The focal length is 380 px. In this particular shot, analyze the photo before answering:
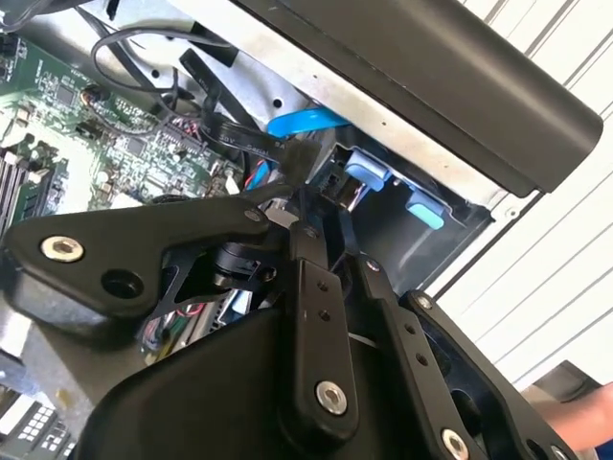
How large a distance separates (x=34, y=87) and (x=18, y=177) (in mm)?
70

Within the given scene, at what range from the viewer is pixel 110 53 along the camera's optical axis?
274 mm

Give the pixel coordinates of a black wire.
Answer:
(235, 134)

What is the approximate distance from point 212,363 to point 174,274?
0.102 feet

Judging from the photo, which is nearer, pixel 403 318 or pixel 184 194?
pixel 403 318

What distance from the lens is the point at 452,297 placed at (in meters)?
0.367

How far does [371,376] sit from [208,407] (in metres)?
0.038

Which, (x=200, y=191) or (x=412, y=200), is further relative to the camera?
(x=200, y=191)

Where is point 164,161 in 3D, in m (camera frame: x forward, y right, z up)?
(0.298, -0.111, 0.053)

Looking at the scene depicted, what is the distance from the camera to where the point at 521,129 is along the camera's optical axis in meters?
0.128

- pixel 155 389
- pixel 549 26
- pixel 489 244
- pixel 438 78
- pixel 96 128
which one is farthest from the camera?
pixel 96 128

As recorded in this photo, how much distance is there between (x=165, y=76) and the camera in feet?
0.915

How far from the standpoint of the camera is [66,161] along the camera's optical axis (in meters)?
0.303

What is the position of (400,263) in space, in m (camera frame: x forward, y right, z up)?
(0.204, 0.051, -0.019)

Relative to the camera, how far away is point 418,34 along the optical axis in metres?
0.116

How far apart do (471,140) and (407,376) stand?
0.088 metres

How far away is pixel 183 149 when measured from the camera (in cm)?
29.1

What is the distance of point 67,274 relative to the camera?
0.213 ft
